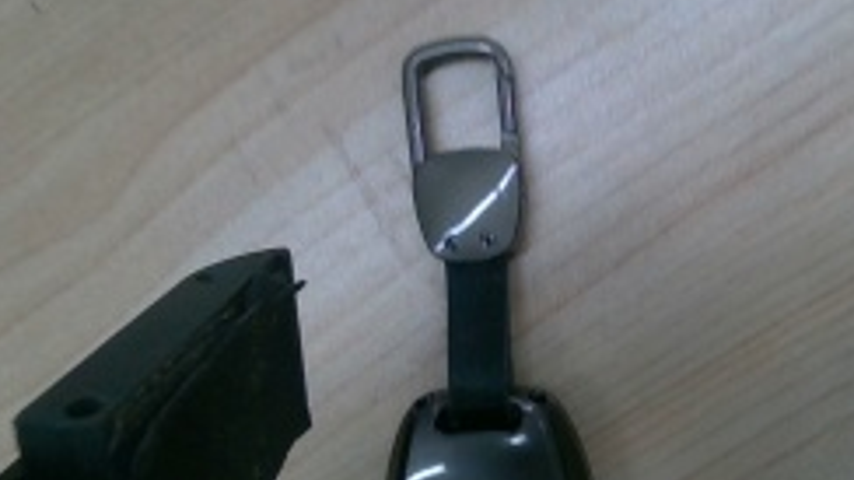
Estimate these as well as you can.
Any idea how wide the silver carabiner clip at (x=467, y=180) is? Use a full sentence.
Side to side, the width of the silver carabiner clip at (x=467, y=180) is about 2.1 cm.
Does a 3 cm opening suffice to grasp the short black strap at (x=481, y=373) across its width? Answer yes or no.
yes
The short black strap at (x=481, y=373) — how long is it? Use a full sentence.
Judging from the image, the short black strap at (x=481, y=373) is about 2.9 cm long.
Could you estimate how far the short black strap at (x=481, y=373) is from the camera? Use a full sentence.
The short black strap at (x=481, y=373) appears at a camera distance of 13.8 cm.
